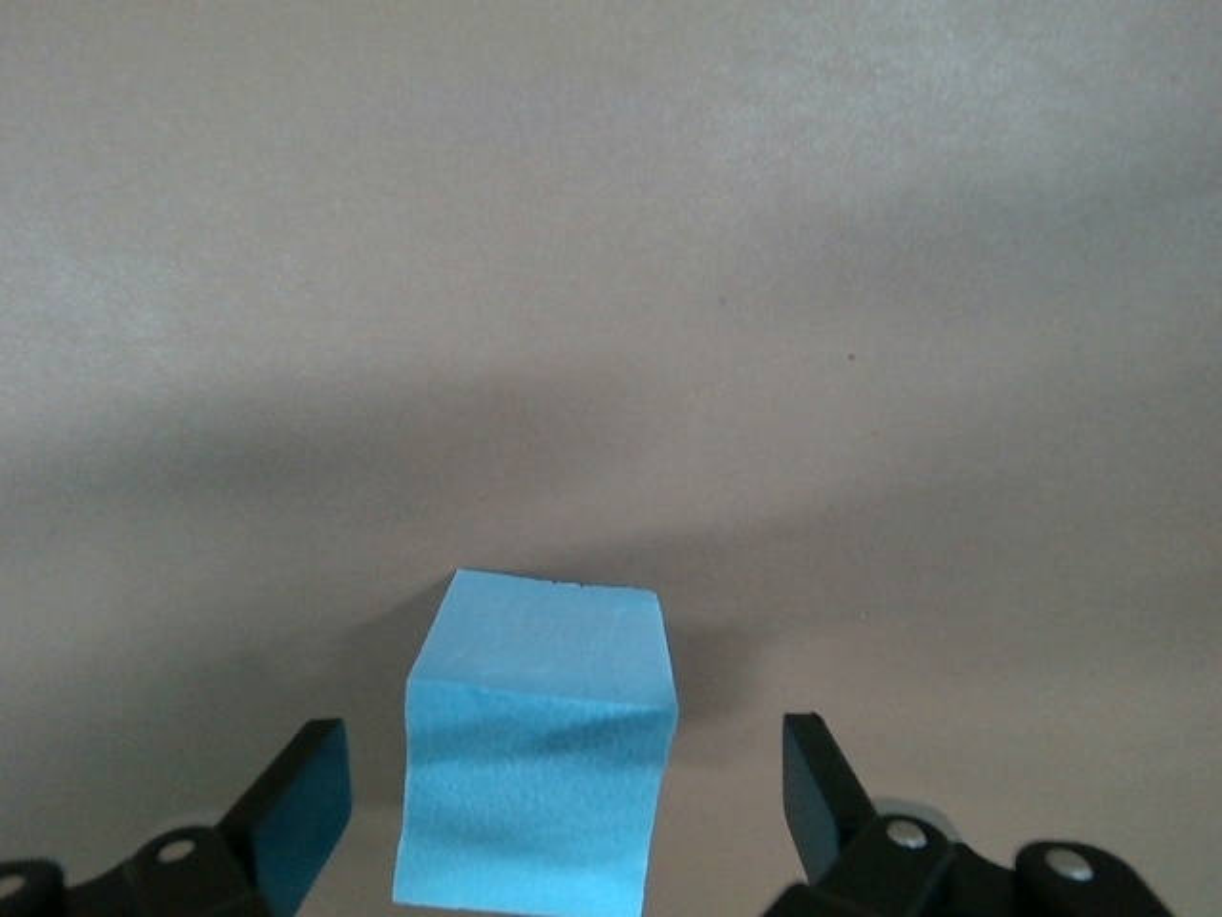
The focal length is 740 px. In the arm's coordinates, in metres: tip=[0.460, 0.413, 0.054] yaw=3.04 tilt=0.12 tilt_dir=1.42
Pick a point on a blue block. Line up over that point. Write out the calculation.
Blue block: pixel (541, 686)
Where the gripper would land: (567, 730)
Offset right in the picture ≈ -0.006 m
Offset up in the picture ≈ 0.015 m
Picture right, in the arm's axes = (cos(yaw), sin(yaw)) = (cos(3.04), sin(3.04)) = (-0.995, 0.101)
Picture up, in the arm's axes = (-sin(yaw), cos(yaw)) = (-0.101, -0.995)
Move = offset right × picture right + offset up × picture up = -0.006 × (-0.995, 0.101) + 0.015 × (-0.101, -0.995) = (0.004, -0.016) m
Goal = tip + move = (0.460, 0.413) + (0.004, -0.016) = (0.464, 0.397) m
Distance to move = √(0.004² + (-0.016)²) = 0.016 m
Lined up already (within 0.02 m)? 0.016 < 0.02, so yes
